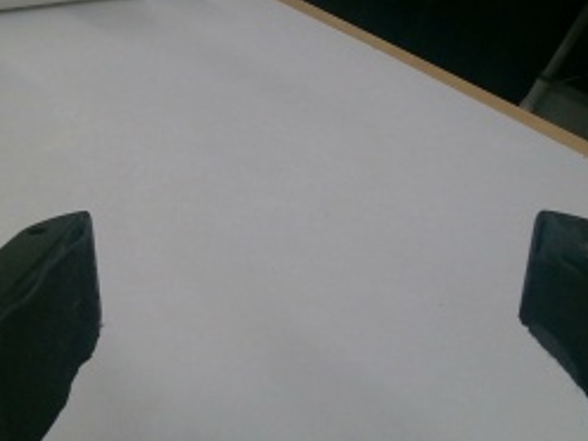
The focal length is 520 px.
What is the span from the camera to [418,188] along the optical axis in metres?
0.307

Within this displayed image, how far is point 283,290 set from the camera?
0.213m

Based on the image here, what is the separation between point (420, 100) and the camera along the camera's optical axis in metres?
0.413

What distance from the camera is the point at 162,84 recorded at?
1.041 ft

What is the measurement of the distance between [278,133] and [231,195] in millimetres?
74

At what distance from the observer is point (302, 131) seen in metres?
0.319

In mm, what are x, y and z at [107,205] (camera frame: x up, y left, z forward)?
(7, 82, 222)

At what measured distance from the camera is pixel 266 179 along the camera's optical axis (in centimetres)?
27.1

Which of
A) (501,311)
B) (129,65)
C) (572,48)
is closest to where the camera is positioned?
(501,311)

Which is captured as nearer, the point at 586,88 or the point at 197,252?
the point at 197,252

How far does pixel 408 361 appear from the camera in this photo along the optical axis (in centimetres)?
20.5

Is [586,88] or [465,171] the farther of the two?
[586,88]

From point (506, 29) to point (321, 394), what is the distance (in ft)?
6.094

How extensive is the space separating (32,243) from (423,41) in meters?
1.908

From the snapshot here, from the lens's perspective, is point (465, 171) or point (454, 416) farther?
point (465, 171)

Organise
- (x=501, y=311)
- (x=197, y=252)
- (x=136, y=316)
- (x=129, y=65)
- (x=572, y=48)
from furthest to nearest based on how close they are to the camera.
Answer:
(x=572, y=48) → (x=129, y=65) → (x=501, y=311) → (x=197, y=252) → (x=136, y=316)

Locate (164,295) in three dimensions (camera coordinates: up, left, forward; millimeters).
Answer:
(-28, 49, 194)

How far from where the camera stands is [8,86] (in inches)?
10.57

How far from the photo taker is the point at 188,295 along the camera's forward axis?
197 millimetres

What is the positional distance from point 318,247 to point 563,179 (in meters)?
0.223

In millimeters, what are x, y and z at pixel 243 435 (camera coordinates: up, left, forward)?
(-67, 16, 162)

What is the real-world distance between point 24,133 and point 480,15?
1.836 meters

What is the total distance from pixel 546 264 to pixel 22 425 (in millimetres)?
85
